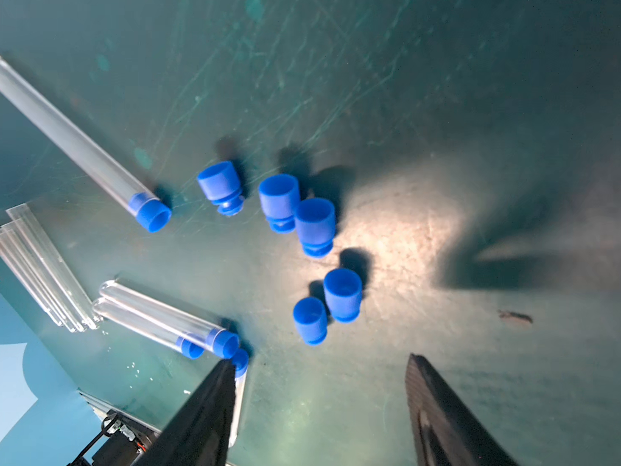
Estimate the distance from the camera to point (406, 6).
Answer:
7.2 cm
How far away from the viewer does point (106, 25) sit?
Answer:
12.6 cm
How far does point (23, 48) lie from the point of view of this shot?
Answer:
16.7 cm
Is point (16, 385) farther from the camera than point (250, 320)?
Answer:
yes
How far away does point (590, 70) sit from the point where this was shot?
Answer:
6.1 cm
